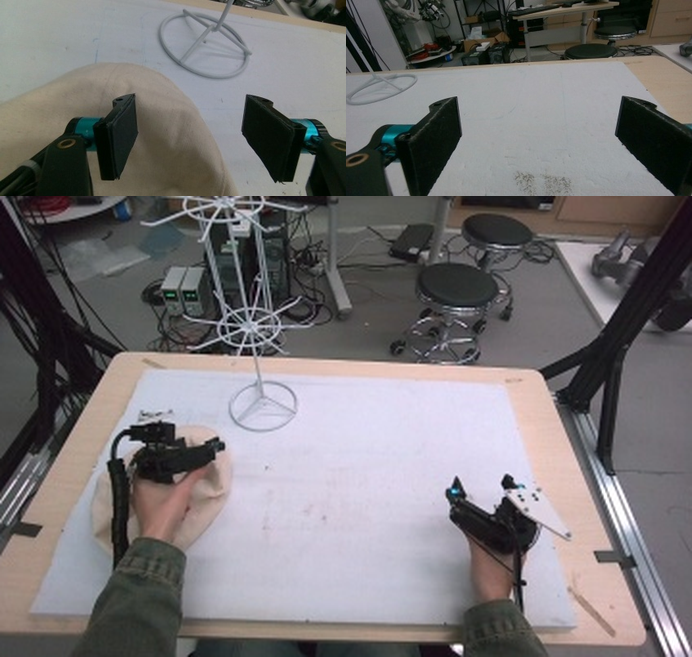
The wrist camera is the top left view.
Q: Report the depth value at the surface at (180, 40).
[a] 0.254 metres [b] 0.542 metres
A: a
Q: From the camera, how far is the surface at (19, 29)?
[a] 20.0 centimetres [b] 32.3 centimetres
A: a
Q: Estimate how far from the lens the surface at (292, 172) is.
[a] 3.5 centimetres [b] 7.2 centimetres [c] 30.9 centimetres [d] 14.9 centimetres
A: b
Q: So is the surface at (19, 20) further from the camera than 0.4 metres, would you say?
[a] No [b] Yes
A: a
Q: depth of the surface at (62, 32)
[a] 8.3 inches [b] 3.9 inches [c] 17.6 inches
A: a
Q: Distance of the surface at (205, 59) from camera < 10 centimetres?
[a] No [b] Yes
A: a
